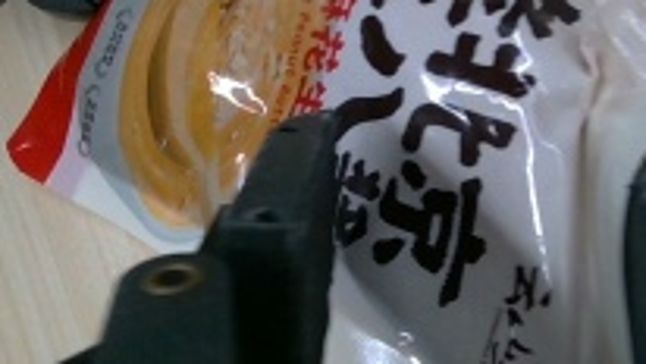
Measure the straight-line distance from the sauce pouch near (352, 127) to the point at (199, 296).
3.9 cm.
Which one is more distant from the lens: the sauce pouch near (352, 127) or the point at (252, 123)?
The point at (252, 123).
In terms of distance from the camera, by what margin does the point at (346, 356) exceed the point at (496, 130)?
2.1 cm.
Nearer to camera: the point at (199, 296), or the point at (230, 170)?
The point at (199, 296).
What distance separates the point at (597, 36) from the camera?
7.9 cm.
